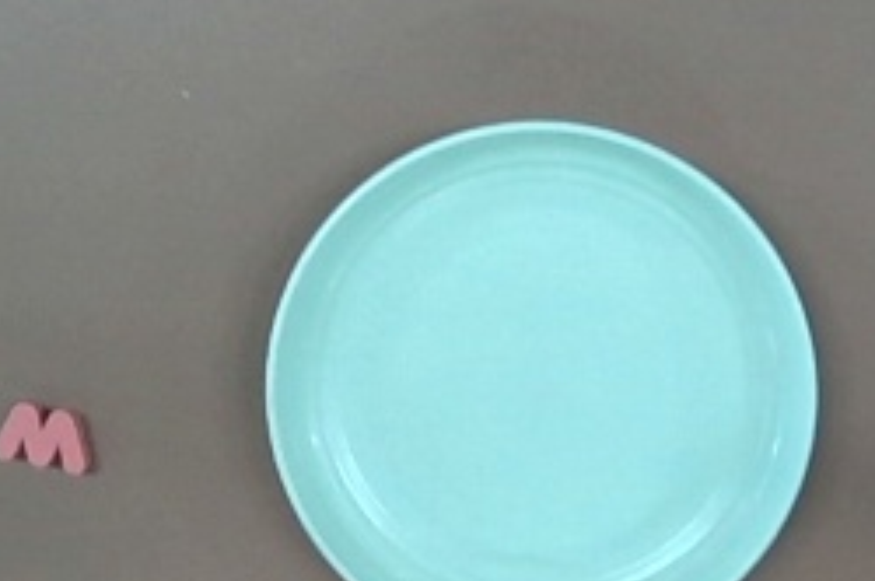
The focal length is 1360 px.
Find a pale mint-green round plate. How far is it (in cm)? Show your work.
Location: (540, 369)
Opposite edges: (267, 392), (813, 392)
Span in pixels = 813 − 267 = 546 px
Actual span ≈ 19.8 cm
Distance from the camera = focal length × actual span / span in pixels = 1360 × 19.8 / 546 = 49.3 cm
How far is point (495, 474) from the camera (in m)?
0.52
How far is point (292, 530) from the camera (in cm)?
53.3
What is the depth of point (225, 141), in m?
0.49
